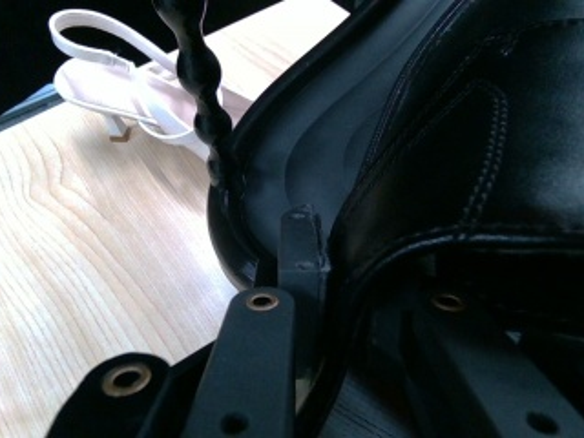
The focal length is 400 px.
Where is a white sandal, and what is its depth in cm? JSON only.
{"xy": [117, 88], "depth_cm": 29.7}
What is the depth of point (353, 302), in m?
0.084
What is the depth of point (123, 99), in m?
0.297
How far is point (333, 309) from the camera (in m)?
0.089
